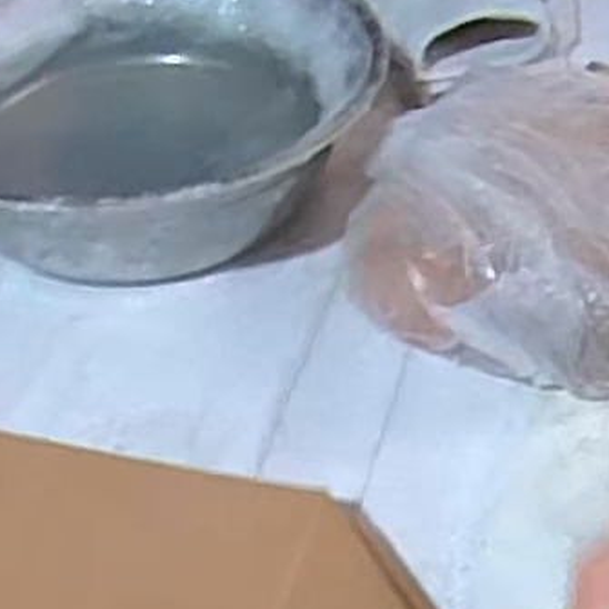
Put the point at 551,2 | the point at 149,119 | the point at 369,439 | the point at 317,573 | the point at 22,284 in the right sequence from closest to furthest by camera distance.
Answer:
the point at 317,573
the point at 369,439
the point at 22,284
the point at 149,119
the point at 551,2

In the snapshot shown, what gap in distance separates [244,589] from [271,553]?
0.017 m

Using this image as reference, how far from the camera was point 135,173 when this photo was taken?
550 mm

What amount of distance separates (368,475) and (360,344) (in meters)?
0.072

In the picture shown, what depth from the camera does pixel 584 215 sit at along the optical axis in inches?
18.37

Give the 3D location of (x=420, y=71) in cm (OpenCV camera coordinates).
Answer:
(6.1, -12.3, 62.0)

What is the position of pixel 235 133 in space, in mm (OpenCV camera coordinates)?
(-33, -82, 569)

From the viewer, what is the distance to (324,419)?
1.522 feet

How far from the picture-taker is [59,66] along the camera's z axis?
1.992 feet

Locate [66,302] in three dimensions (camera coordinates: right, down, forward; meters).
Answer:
(-0.103, -0.001, 0.518)

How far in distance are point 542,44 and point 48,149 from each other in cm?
25.9

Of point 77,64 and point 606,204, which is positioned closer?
point 606,204

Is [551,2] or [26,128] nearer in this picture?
[26,128]

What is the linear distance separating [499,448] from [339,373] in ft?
0.242

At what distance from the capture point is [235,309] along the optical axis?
0.511 meters

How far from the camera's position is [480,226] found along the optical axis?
1.510 ft

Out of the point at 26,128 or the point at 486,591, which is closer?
the point at 486,591

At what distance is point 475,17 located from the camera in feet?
2.007

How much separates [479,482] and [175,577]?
12.0 centimetres

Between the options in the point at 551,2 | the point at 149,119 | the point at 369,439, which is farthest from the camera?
the point at 551,2

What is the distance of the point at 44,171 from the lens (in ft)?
1.788

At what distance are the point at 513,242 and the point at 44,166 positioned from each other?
8.80 inches

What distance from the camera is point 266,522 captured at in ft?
1.311
